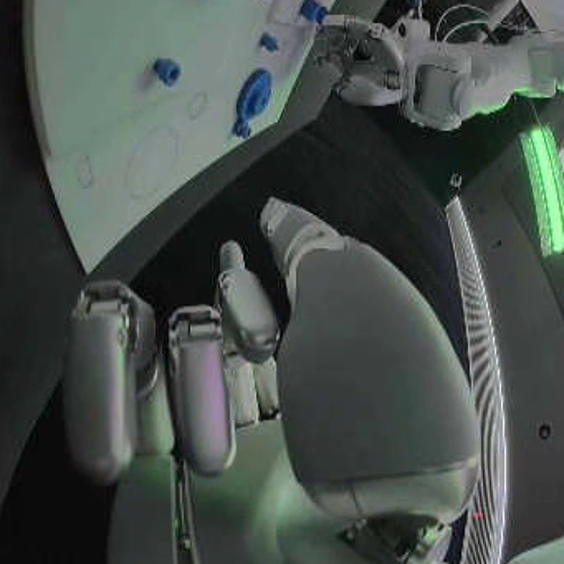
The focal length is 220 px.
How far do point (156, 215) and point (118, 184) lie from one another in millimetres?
101

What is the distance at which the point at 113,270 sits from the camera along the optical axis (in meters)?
0.215

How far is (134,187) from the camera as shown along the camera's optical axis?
17.2 centimetres

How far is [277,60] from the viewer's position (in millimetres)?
248

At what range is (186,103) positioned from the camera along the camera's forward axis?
6.54 inches

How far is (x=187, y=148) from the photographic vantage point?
214 millimetres

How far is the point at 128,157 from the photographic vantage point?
0.143 meters

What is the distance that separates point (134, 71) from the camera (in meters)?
0.094

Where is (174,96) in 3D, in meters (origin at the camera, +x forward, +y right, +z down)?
(0.147, -0.089, -0.120)

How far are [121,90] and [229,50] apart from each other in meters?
0.115

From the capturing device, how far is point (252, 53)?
196 mm

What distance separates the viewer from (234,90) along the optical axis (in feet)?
0.715

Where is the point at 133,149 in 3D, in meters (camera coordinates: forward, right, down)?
(0.143, -0.118, -0.083)

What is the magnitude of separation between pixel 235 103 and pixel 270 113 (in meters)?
0.137

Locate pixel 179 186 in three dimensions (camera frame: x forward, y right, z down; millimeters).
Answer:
(245, -124, -92)
